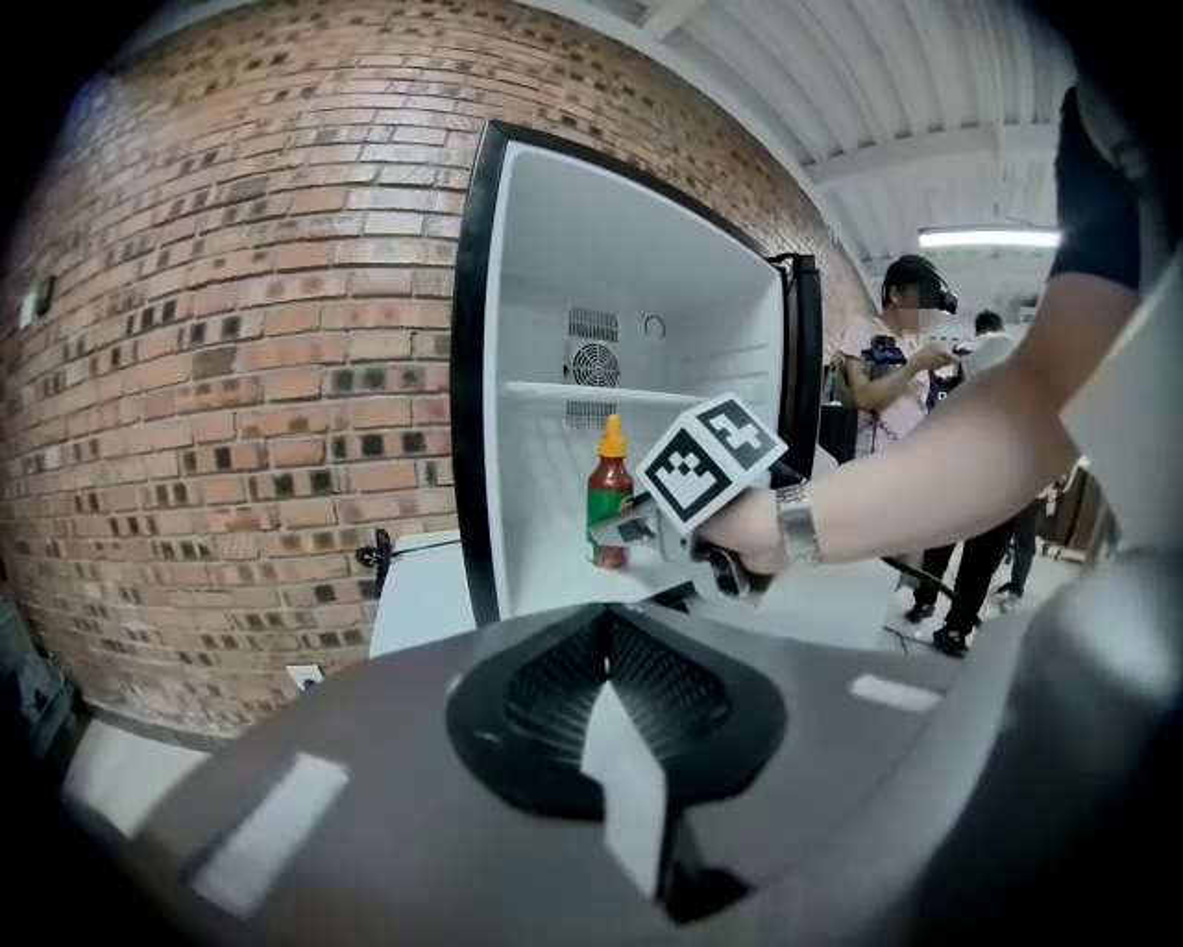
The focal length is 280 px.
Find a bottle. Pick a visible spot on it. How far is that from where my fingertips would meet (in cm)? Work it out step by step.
Where the fingertips would meet: at (617, 595), depth ≈ 11.0 cm
Bottle: at (610, 485), depth ≈ 30.4 cm
Ahead = object depth − fingertip depth = 30.4 − 11.0 = 19.4 cm
Right of the fingertips ≈ 0.5 cm
Down from the fingertips ≈ -3.3 cm
Distance = √(ahead² + right² + down²) = √(19.4² + 0.5² + (-3.3)²) = 19.7 cm
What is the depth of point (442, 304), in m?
0.441
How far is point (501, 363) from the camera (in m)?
0.361
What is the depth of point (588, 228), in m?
0.251
